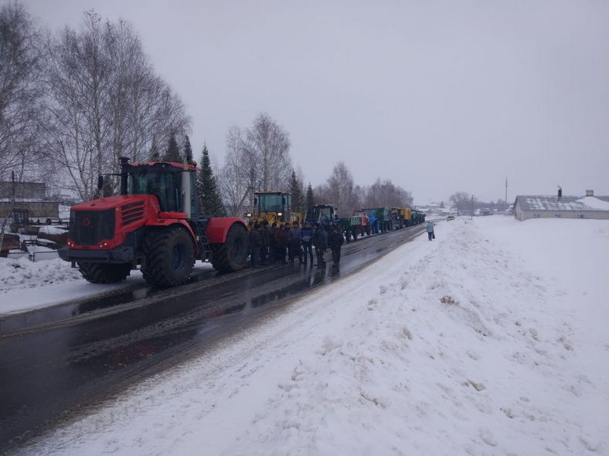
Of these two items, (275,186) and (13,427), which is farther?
(275,186)

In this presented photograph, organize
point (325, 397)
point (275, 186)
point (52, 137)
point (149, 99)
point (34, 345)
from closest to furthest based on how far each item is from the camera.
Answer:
point (325, 397) < point (34, 345) < point (52, 137) < point (149, 99) < point (275, 186)

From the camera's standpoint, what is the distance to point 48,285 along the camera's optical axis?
10.9m

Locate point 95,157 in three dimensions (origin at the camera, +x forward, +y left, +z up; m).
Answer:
(16.23, 8.41, 2.83)

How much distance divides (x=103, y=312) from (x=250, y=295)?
3319 mm

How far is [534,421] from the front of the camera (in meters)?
4.25

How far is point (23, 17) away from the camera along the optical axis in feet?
46.7

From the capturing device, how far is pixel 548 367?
18.8ft

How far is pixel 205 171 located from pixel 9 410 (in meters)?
34.9

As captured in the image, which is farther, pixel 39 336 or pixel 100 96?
pixel 100 96

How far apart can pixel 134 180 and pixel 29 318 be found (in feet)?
16.2

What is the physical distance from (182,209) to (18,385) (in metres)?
7.48

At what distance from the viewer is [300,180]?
60656 mm

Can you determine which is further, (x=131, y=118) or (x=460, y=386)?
(x=131, y=118)

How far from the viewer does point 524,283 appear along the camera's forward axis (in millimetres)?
11070

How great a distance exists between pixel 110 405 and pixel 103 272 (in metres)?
7.73

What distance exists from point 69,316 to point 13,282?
13.4ft

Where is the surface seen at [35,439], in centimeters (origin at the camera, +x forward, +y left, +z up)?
(375, 250, -197)

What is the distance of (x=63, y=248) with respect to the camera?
1064 centimetres

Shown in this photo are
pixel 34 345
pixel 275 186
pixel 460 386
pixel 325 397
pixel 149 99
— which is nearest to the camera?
pixel 325 397

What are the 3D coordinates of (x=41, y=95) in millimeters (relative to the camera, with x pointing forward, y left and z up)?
(14758, 9626, 4863)

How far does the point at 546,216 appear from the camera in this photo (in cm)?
6531

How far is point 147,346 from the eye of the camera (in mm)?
6340
